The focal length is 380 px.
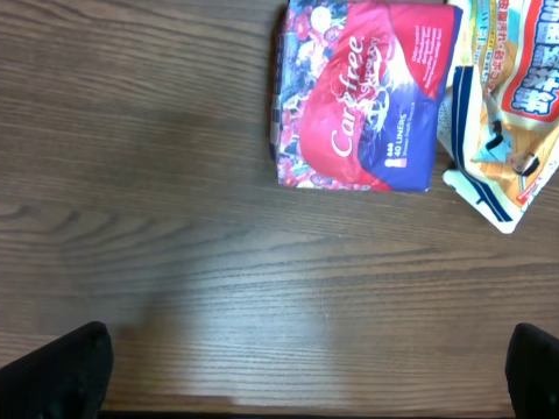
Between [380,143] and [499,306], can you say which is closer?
[380,143]

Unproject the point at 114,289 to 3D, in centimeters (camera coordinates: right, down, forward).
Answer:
(-14.6, 7.1, 34.4)

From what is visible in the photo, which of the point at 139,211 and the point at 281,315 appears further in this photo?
the point at 281,315

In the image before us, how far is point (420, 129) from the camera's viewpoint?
0.258 m

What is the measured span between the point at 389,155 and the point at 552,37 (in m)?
0.135

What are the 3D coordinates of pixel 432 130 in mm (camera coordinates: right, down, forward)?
(108, -55, 260)

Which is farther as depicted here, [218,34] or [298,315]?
[298,315]

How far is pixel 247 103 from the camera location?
0.306m

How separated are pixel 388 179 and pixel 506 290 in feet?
0.692

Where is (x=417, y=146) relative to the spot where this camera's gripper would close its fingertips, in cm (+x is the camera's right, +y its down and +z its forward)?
(9.3, -7.9, 16.8)

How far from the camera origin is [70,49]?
287mm

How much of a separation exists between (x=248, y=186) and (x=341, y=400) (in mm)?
252

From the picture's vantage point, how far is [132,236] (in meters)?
0.331

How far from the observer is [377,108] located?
0.252 metres

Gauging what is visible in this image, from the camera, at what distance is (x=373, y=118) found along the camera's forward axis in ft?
0.832

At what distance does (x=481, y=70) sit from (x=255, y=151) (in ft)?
0.634

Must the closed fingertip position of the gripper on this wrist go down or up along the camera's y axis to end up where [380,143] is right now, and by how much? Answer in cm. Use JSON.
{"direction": "up", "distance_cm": 8.0}

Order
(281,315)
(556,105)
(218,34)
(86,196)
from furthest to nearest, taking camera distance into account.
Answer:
(281,315) → (86,196) → (218,34) → (556,105)

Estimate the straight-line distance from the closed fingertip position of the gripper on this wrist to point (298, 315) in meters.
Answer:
0.278

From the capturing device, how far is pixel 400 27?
0.241m

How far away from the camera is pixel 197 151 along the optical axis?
1.031 ft

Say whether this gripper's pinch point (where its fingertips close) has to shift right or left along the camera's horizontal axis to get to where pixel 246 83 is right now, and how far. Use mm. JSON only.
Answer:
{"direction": "left", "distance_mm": 31}

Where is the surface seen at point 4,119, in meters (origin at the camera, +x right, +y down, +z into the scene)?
(-0.208, -0.069, 0.298)

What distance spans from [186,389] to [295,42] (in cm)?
33.3

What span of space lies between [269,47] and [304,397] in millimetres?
339

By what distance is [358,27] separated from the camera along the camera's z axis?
241 millimetres

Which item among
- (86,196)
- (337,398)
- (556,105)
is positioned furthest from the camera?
(337,398)
